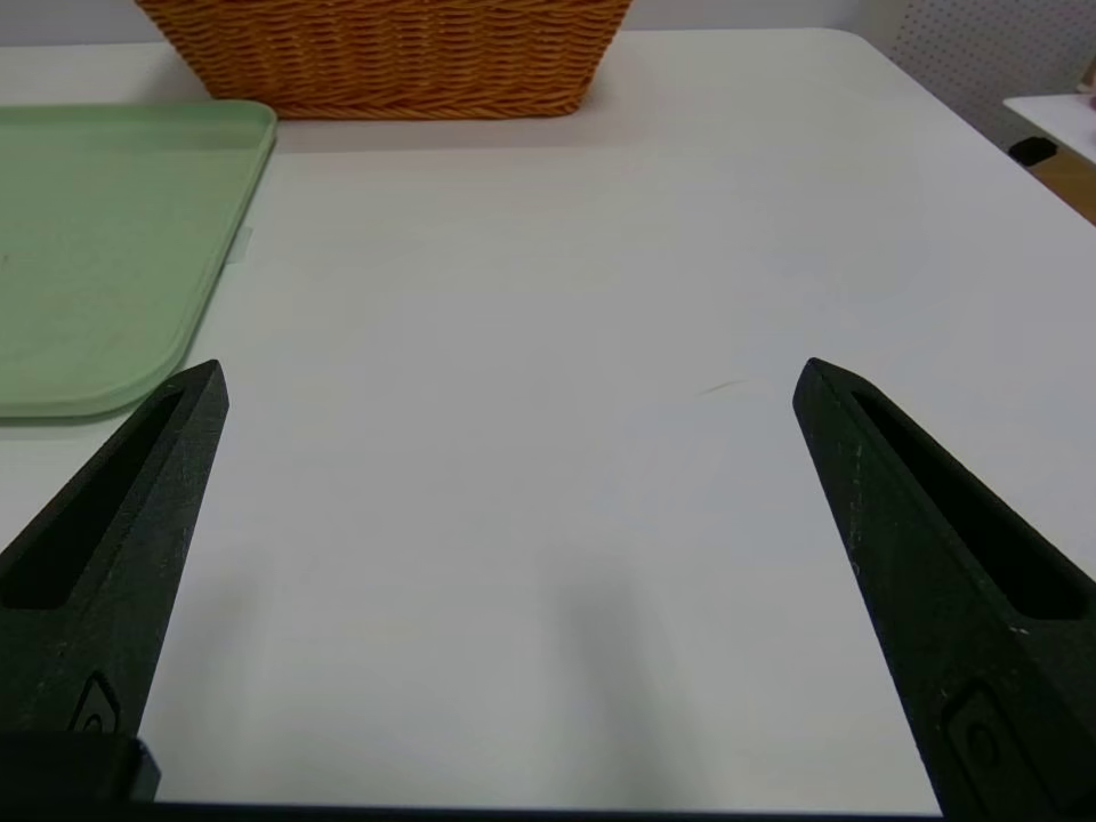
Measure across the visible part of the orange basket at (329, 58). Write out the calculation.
Physical span ≈ 23.2 cm
Edges: (184, 59), (599, 59)
Apparent span = 599 - 184 = 415 px
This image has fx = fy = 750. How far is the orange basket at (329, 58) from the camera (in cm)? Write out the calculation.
Depth = focal length × physical span / apparent span = 750 × 23.2 / 415 = 41.9 cm
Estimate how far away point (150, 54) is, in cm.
55.4
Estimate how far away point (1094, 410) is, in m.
0.25
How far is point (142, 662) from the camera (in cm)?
9.1
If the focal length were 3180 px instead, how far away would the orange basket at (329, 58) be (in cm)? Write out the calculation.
Depth = focal length × physical span / apparent span = 3180 × 23.2 / 415 = 177.8 cm
